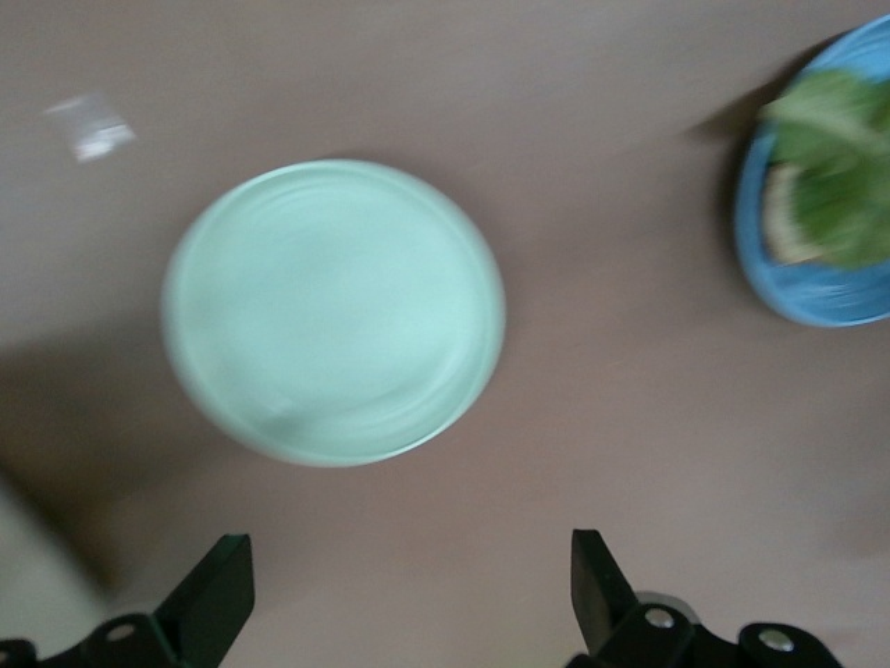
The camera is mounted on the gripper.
From the camera's perspective, should a hand pushing the lettuce sideways away from the gripper start on its right or left side?
(A) left
(B) right

A

If you cut the picture in two and binned the half without the part of the blue plate seen at (811, 292), which half, left or right, did you bin?
(A) left
(B) right

A

Were the lettuce dragged directly away from the gripper, would it drift right or left in this view?
(A) left
(B) right

B

